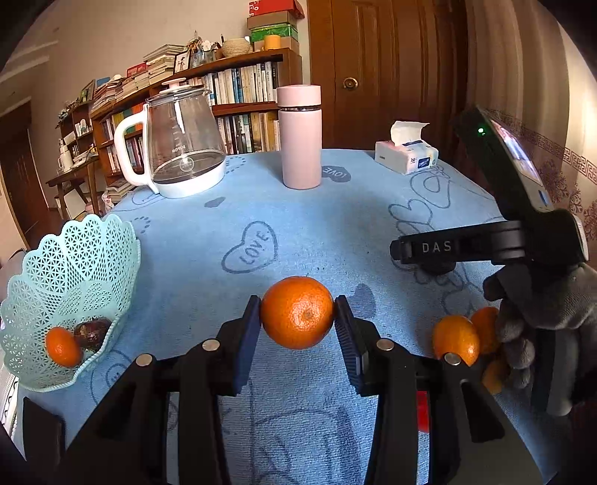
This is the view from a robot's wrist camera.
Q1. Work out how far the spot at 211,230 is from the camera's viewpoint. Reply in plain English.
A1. 0.269 m.

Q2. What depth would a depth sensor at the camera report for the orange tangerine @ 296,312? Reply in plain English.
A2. Close to 0.104 m.

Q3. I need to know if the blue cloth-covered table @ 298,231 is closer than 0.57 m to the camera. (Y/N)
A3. Y.

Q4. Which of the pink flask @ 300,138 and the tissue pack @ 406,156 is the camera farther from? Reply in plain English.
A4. The tissue pack, I'd say.

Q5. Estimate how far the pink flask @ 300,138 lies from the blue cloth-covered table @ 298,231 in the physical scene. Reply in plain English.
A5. Estimated: 0.141 m.

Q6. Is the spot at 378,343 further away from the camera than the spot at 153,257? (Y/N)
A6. N.

